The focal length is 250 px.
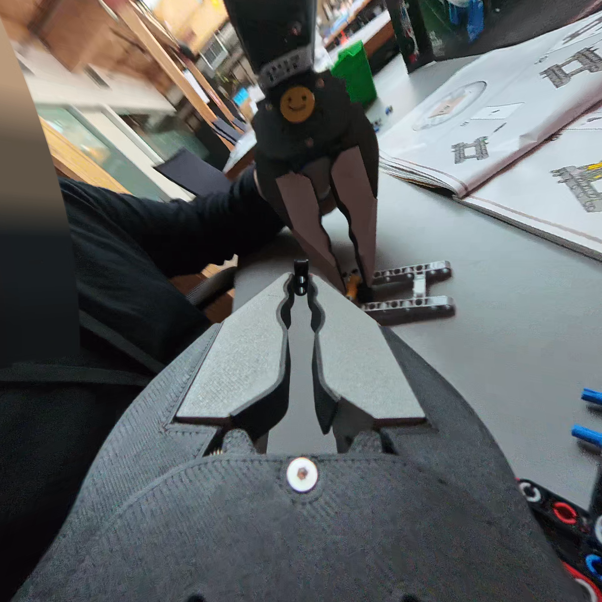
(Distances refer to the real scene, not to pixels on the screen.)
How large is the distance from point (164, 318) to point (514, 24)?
55.7 centimetres

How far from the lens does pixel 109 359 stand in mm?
259

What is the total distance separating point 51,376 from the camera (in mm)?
209

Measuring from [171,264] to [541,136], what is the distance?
0.468 meters

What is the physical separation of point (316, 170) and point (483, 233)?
0.444 feet

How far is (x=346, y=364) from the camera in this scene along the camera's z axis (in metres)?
0.079

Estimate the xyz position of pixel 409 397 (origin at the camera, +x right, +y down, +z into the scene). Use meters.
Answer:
(0.030, 0.026, 0.070)

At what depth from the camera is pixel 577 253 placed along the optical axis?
0.139m

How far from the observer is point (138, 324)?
0.958 feet

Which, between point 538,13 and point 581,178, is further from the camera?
point 538,13

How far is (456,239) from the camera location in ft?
0.640

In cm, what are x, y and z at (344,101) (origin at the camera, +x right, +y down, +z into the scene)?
(3.2, -14.4, 18.2)

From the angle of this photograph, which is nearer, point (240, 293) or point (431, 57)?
point (240, 293)

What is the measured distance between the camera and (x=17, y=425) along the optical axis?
185 mm

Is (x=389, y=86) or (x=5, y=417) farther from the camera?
(x=389, y=86)

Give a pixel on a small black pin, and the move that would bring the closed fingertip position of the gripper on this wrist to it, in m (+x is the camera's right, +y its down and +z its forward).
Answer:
[300, 271], offset (0.000, -0.002, -0.012)

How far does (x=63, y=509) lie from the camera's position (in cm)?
18.1

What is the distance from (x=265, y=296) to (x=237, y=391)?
50mm
